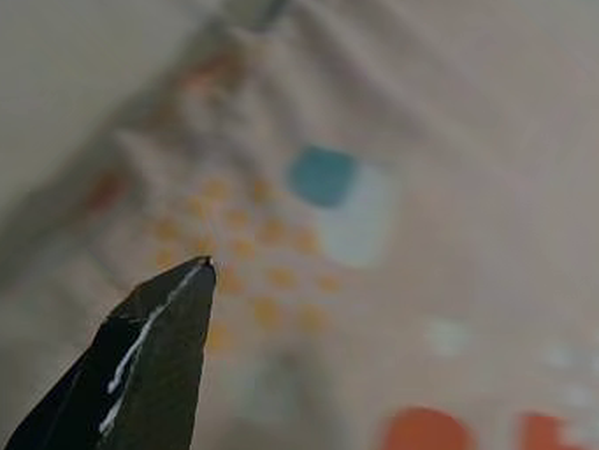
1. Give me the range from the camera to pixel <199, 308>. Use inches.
4.4
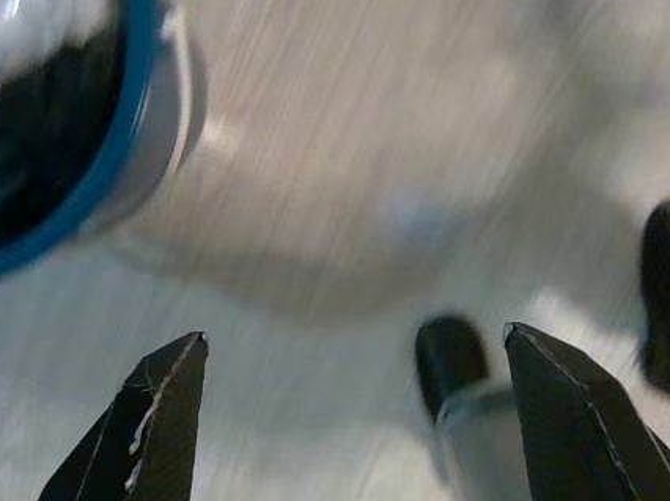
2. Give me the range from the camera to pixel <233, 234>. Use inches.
25.4
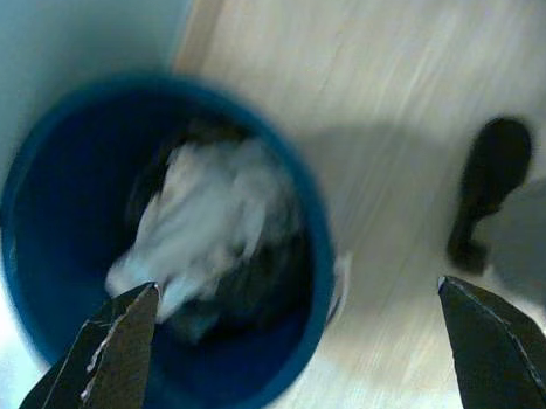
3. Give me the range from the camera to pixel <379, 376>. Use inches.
26.2
